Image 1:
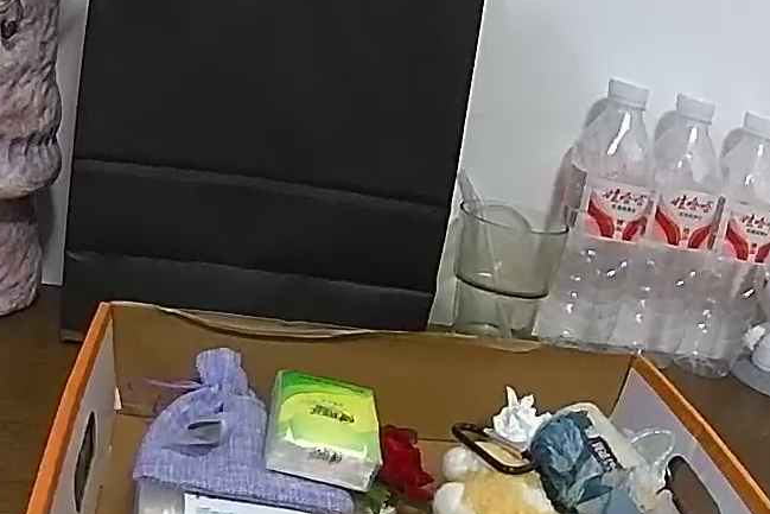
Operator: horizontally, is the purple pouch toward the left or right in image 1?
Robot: Left.
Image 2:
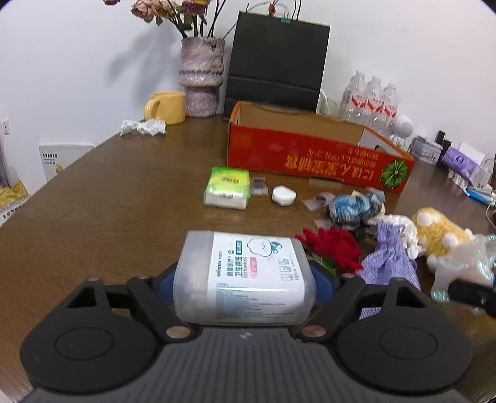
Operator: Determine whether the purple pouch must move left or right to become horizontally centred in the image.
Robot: Left.
